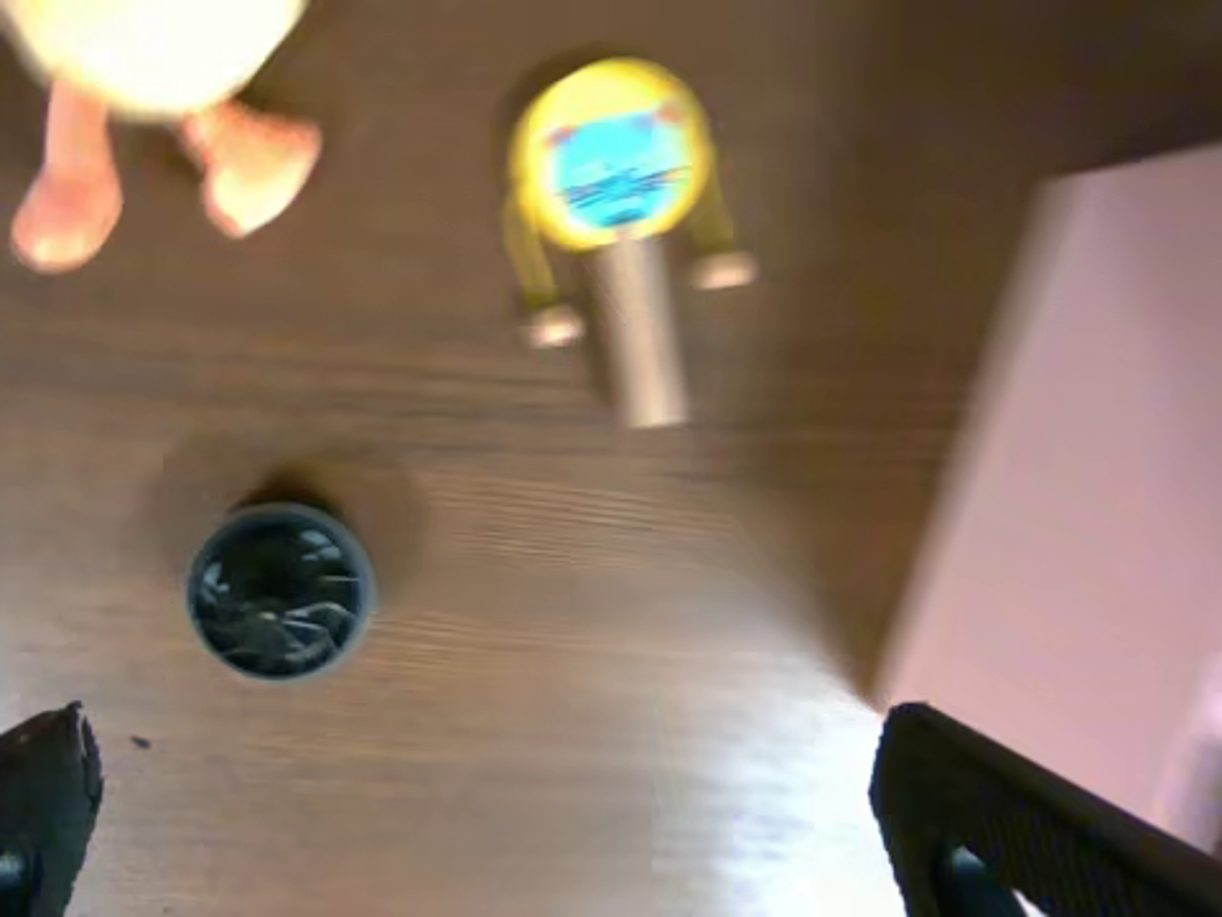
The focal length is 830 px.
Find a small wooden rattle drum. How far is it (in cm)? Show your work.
Position in the image: (609, 141)
Edges: (565, 78), (681, 420)
Span in pixels = sqrt((681 - 565)^2 + (420 - 78)^2) = 361 px
Actual span ≈ 10.4 cm
Distance from the camera = focal length * actual span / span in pixels = 830 * 10.4 / 361 = 23.9 cm
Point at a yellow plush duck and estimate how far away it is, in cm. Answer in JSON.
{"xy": [141, 59], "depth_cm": 18.8}
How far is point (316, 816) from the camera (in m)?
0.270
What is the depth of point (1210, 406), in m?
0.193
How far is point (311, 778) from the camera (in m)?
0.267
